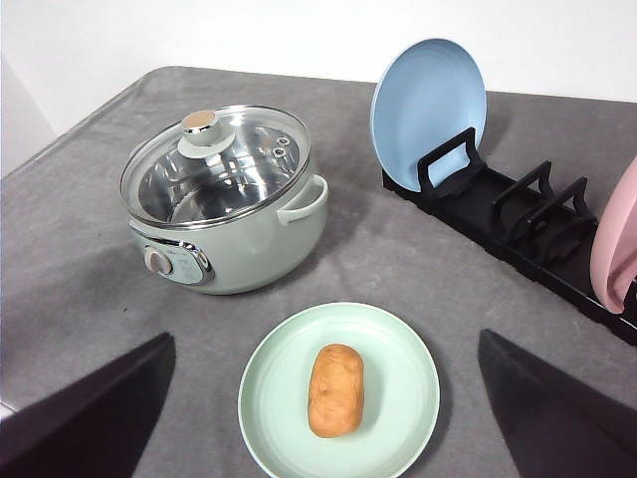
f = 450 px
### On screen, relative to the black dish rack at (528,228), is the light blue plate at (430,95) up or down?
up

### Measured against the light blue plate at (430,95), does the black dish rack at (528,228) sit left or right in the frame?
right

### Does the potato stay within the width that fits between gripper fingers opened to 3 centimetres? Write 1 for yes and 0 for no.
0

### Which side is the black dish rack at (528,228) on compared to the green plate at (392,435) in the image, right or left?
right

